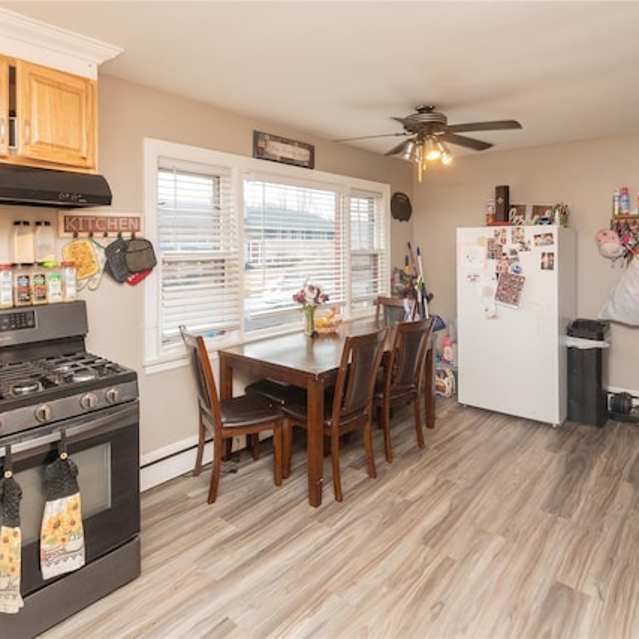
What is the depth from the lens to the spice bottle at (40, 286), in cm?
241.6
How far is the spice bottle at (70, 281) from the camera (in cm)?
253.7
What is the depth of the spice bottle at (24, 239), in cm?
238.9
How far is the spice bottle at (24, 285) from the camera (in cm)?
235.0
